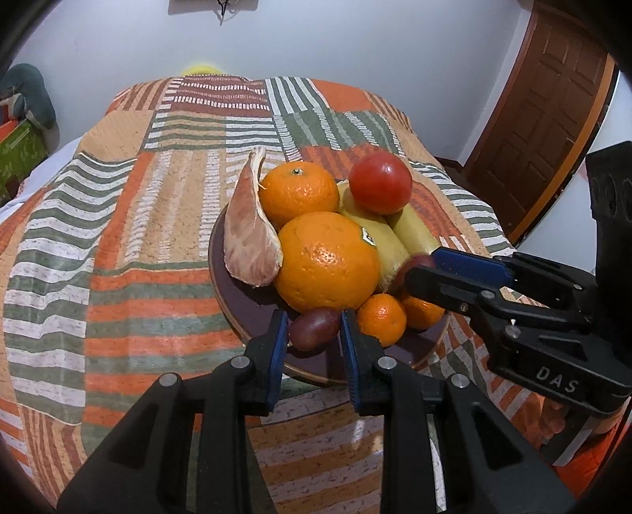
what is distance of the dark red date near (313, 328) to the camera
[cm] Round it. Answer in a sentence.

It's roughly 11 cm from the lens.

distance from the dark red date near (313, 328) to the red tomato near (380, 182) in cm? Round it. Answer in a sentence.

The distance is about 11 cm.

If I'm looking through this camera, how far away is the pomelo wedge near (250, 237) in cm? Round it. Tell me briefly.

Roughly 13 cm.

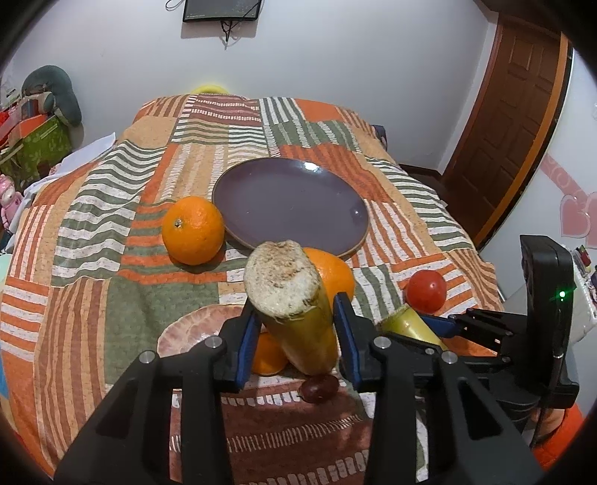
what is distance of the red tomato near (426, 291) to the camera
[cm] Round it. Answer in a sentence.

It's roughly 21 cm from the lens.

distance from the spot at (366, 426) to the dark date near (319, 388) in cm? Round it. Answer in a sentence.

The distance is about 5 cm.

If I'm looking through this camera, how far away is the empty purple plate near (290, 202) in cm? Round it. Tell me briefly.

Roughly 29 cm.

